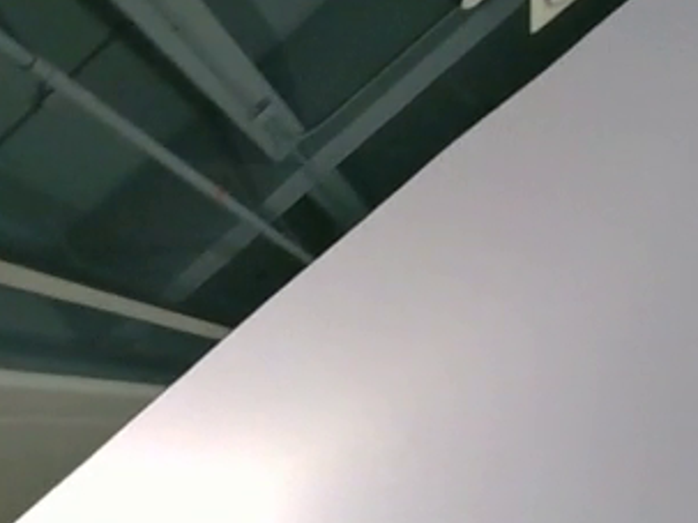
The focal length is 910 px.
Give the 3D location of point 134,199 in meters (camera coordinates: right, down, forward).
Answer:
(-1.071, -0.308, 4.439)

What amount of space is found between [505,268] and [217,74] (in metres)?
3.046

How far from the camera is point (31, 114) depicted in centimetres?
354.9

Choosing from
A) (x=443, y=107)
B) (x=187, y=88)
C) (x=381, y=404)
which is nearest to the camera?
(x=381, y=404)

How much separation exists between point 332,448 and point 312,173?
4129 millimetres

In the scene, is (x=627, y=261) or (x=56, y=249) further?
(x=56, y=249)

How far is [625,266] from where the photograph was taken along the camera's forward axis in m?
0.728

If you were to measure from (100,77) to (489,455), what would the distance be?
3.243 meters

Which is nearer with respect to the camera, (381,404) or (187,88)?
(381,404)

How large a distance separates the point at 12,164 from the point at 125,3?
3.477 feet

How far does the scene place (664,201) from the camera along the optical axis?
0.731m

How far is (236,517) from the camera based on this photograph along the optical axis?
0.754m

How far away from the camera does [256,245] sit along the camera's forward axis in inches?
208.92

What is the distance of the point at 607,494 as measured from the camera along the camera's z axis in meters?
0.699

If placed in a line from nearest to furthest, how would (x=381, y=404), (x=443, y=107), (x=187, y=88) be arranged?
(x=381, y=404), (x=187, y=88), (x=443, y=107)

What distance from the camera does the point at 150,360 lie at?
16.413ft

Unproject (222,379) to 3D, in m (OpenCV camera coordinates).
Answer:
(-0.112, 0.103, 0.780)

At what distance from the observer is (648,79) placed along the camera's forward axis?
75.2 cm

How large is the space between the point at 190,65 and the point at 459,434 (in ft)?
9.707

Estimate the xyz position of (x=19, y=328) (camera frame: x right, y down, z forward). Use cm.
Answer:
(-149.1, 30.2, 394.6)

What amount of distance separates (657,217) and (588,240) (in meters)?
0.054

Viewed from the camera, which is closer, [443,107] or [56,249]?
[56,249]

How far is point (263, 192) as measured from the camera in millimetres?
4804
